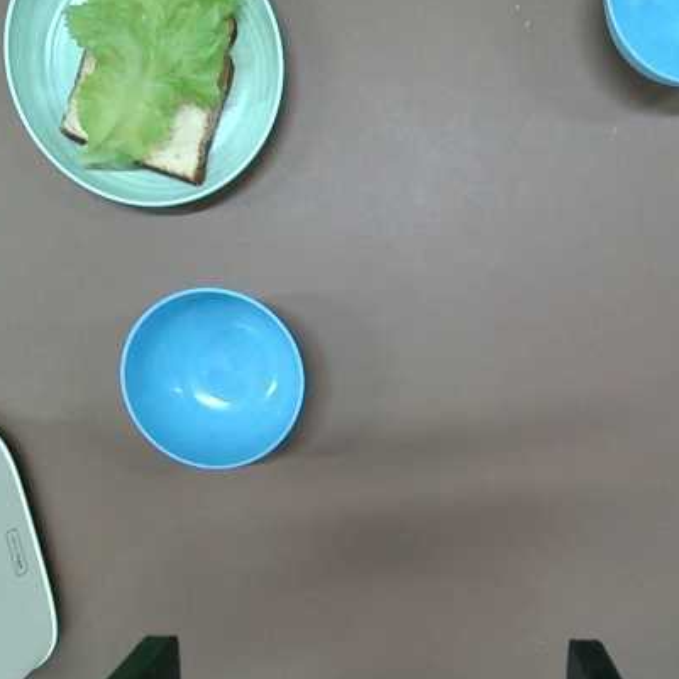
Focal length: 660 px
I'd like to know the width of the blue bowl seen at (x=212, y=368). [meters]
The blue bowl seen at (x=212, y=368): about 0.133 m.

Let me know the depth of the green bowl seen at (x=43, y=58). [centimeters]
Its depth is about 47.9 cm.

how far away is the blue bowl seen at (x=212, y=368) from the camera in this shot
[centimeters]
It's 51.7 cm away.

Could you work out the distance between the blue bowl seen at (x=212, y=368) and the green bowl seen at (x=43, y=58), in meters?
I get 0.256 m.

